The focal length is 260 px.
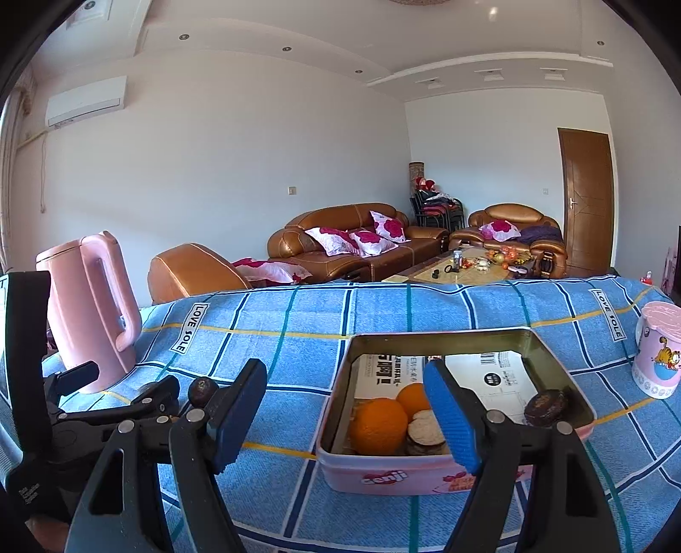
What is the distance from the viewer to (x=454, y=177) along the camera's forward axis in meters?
3.71

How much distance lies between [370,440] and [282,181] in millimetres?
2770

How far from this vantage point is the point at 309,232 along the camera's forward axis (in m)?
2.41

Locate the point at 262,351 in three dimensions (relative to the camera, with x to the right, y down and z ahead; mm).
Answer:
(-100, 72, 308)

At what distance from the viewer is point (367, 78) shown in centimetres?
287.5

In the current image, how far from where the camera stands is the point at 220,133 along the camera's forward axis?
1.93 metres

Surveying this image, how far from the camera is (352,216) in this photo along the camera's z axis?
9.549 feet

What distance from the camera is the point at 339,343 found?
0.31m

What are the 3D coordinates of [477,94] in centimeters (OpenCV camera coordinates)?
(216.1, -321.3, 288.0)

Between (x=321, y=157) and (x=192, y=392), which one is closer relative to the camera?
(x=192, y=392)

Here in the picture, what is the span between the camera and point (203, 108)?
5.654 feet

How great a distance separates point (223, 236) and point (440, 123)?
384.6 centimetres

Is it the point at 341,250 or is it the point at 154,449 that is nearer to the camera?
the point at 154,449

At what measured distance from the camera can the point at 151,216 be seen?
1.68 m

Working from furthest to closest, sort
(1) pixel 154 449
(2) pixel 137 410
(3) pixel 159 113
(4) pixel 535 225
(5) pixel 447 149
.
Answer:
(5) pixel 447 149 → (4) pixel 535 225 → (3) pixel 159 113 → (2) pixel 137 410 → (1) pixel 154 449

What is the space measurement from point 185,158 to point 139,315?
2211 mm

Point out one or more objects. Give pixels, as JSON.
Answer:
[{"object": "tin", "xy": [553, 353]}]

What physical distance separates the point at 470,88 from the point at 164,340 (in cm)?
477.0
